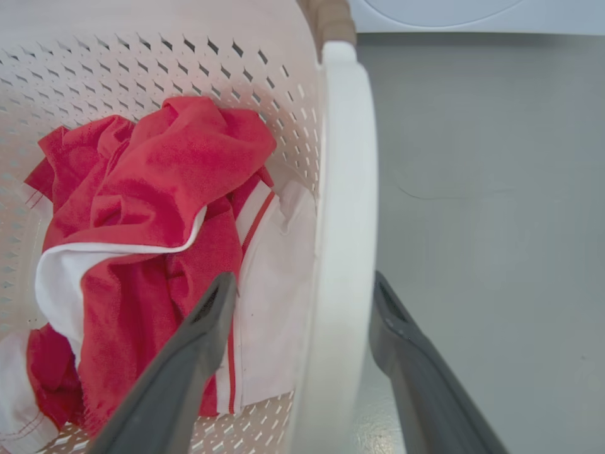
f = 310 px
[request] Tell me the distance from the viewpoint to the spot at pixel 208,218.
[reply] It's 150 millimetres away.
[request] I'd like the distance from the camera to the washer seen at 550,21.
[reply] I'd say 175 millimetres.
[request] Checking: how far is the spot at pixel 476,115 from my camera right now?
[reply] I'd estimate 200 millimetres.
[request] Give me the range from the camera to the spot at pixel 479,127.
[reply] It's 199 millimetres away.
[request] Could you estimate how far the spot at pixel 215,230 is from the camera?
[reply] Somewhere near 149 millimetres.
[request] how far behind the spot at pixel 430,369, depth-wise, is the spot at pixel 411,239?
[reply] Depth difference is 131 millimetres.
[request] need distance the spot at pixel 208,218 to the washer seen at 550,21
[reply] Looks like 222 millimetres.
